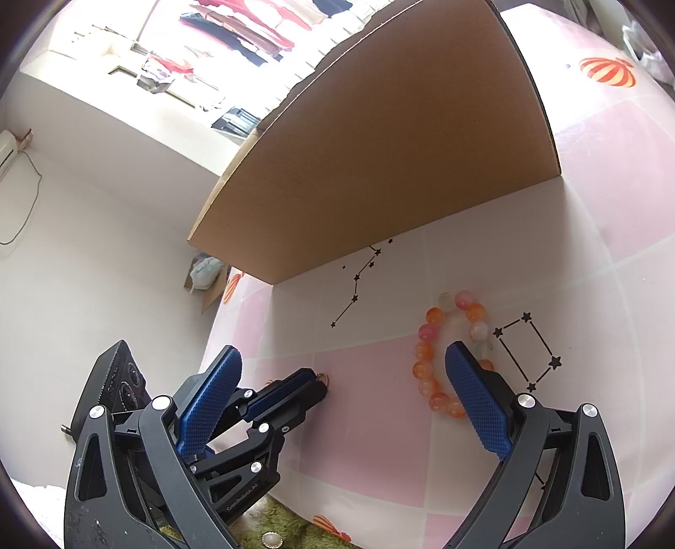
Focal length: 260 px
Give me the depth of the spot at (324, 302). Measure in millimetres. Maybe 234 millimetres.
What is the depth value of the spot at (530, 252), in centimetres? I'd estimate 11.5 centimetres.
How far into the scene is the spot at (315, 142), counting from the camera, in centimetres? It's about 12.9 centimetres away.
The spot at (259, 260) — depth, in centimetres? Roughly 26.4 centimetres from the viewpoint.
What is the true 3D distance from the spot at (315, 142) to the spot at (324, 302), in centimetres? Somewhere around 14.2 centimetres.
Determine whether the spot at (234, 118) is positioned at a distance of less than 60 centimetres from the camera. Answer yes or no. No
